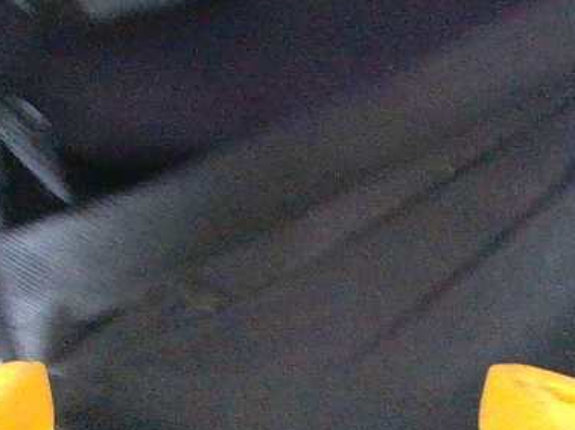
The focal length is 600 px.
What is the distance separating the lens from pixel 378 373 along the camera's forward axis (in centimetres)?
21.7

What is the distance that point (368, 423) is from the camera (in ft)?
0.726

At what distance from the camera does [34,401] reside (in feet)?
0.293

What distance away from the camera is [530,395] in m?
0.082

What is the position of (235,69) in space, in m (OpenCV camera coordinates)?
(-0.015, -0.041, 0.165)

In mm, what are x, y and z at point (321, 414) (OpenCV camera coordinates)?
(12, 69, 214)

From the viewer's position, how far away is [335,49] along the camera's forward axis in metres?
0.174

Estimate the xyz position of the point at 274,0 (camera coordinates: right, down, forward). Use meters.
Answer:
(-0.004, -0.063, 0.170)

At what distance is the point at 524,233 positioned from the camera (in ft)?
0.717

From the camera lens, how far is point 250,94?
16.6cm

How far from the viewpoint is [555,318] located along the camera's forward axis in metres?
0.239

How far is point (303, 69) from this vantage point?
17.1cm

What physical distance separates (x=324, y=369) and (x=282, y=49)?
109mm
